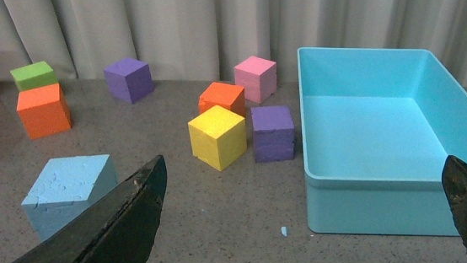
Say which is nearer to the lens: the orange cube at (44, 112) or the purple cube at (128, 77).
The orange cube
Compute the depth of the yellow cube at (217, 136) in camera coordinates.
46 centimetres
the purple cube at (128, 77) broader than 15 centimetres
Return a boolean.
False
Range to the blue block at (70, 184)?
33 centimetres
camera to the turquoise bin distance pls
61 centimetres
